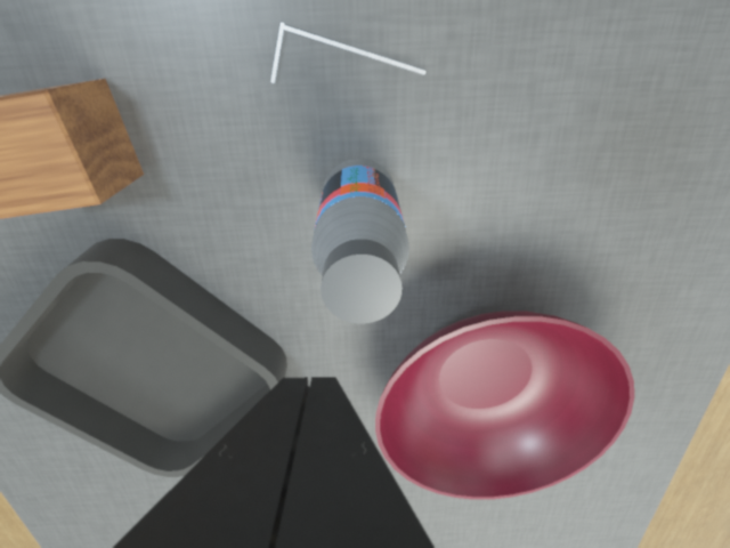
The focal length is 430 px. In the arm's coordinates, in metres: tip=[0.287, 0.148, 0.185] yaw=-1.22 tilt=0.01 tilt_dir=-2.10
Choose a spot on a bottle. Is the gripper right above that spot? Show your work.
Bottle: at (359, 242)
Where the gripper would land: (339, 153)
Gap right in the image: about 0.010 m
Gap up in the image: about -0.009 m
Image right, in the arm's axes = (cos(yaw), sin(yaw)) = (cos(-1.22), sin(-1.22)) = (0.344, -0.939)
Image up, in the arm's axes = (-sin(yaw), cos(yaw)) = (0.939, 0.344)
Move = gap right * image right + gap up * image up = 0.010 * (0.344, -0.939) + (-0.009) * (0.939, 0.344) = (-0.005, -0.012) m
Target = tip + move = (0.287, 0.148) + (-0.005, -0.012) = (0.282, 0.136) m
Length of the move = sqrt((-0.005)^2 + (-0.012)^2) = 0.013 m
Lined up (within 0.02 m)? 0.013 < 0.02, so yes
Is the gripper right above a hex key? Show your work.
Hex key: at (335, 45)
Where the gripper would land: (339, 153)
Gap right in the image: about 0.000 m
Gap up in the image: about 0.053 m
Image right, in the arm's axes = (cos(yaw), sin(yaw)) = (cos(-1.22), sin(-1.22)) = (0.344, -0.939)
Image up, in the arm's axes = (-sin(yaw), cos(yaw)) = (0.939, 0.344)
Move = gap right * image right + gap up * image up = 0.000 * (0.344, -0.939) + 0.053 * (0.939, 0.344) = (0.050, 0.018) m
Target = tip + move = (0.287, 0.148) + (0.050, 0.018) = (0.337, 0.166) m
Length of the move = sqrt(0.050^2 + 0.018^2) = 0.053 m
Lined up (within 0.02 m)? 0.053 >= 0.02, so no
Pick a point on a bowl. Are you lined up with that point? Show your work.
Bowl: at (503, 405)
Where the gripper would land: (339, 153)
Gap right in the image: about 0.120 m
Gap up in the image: about -0.194 m
Image right, in the arm's axes = (cos(yaw), sin(yaw)) = (cos(-1.22), sin(-1.22)) = (0.344, -0.939)
Image up, in the arm's axes = (-sin(yaw), cos(yaw)) = (0.939, 0.344)
Move = gap right * image right + gap up * image up = 0.120 * (0.344, -0.939) + (-0.194) * (0.939, 0.344) = (-0.141, -0.179) m
Target = tip + move = (0.287, 0.148) + (-0.141, -0.179) = (0.146, -0.031) m
Length of the move = sqrt((-0.141)^2 + (-0.179)^2) = 0.228 m
Lined up (within 0.02 m)? 0.228 >= 0.02, so no
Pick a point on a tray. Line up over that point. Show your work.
Tray: at (137, 359)
Where the gripper would land: (339, 153)
Gap right in the image: about -0.148 m
Gap up in the image: about -0.142 m
Image right, in the arm's axes = (cos(yaw), sin(yaw)) = (cos(-1.22), sin(-1.22)) = (0.344, -0.939)
Image up, in the arm's axes = (-sin(yaw), cos(yaw)) = (0.939, 0.344)
Move = gap right * image right + gap up * image up = -0.148 * (0.344, -0.939) + (-0.142) * (0.939, 0.344) = (-0.184, 0.090) m
Target = tip + move = (0.287, 0.148) + (-0.184, 0.090) = (0.103, 0.238) m
Length of the move = sqrt((-0.184)^2 + 0.090^2) = 0.205 m
Lined up before moving (within 0.02 m)? 0.205 >= 0.02, so no
